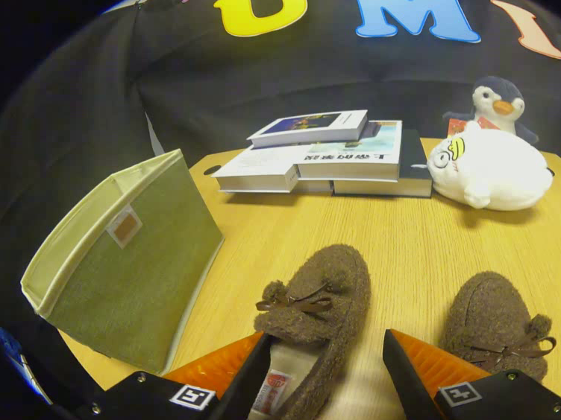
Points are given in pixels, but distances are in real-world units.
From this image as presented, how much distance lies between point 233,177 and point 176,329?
286 mm

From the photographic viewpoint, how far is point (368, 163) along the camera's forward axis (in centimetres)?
32.5

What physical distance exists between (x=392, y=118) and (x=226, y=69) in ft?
1.83

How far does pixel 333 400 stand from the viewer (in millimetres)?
138

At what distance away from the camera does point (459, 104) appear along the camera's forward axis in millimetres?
470

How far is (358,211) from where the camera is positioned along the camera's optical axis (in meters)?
0.34

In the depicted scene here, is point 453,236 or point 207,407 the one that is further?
point 453,236

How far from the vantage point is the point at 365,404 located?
0.13m

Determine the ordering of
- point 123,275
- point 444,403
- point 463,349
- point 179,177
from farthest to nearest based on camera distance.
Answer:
point 179,177 > point 123,275 > point 463,349 > point 444,403

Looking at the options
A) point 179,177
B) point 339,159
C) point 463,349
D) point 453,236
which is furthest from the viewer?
point 339,159

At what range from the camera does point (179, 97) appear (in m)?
0.79

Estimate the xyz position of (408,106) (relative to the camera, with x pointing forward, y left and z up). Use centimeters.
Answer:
(55.2, -32.7, 34.5)

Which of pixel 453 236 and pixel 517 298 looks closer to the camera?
pixel 517 298

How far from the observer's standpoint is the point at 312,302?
0.17 metres

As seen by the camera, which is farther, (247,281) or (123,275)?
(247,281)

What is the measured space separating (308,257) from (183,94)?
85.8 centimetres

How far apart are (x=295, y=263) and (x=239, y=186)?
0.20m

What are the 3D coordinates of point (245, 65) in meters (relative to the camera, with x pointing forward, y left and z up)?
(0.649, 0.138, 0.535)

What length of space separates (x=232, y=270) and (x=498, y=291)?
0.30 meters

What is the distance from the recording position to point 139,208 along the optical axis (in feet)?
0.79

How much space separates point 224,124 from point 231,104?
88 mm

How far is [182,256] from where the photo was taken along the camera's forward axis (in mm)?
296

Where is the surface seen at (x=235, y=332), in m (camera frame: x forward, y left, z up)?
(0.230, 0.055, -0.147)
